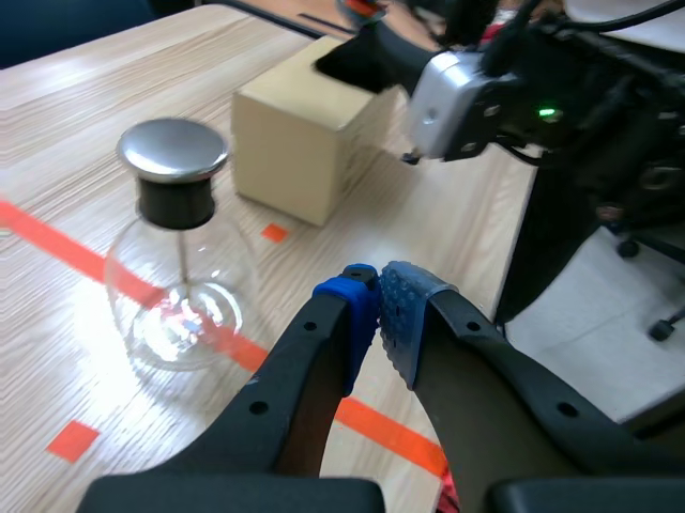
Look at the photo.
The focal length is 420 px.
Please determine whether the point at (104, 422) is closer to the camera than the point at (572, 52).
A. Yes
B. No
B.
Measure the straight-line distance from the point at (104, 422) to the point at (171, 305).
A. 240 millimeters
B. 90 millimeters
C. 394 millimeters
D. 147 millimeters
B.
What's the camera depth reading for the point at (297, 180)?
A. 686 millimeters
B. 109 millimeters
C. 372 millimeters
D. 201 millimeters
C.
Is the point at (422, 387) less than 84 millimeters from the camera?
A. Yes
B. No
B.
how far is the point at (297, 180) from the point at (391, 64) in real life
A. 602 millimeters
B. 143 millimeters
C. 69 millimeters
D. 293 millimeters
B.
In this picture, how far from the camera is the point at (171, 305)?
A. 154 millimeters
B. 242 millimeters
B.
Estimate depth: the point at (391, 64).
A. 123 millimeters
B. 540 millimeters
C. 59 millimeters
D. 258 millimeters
D.
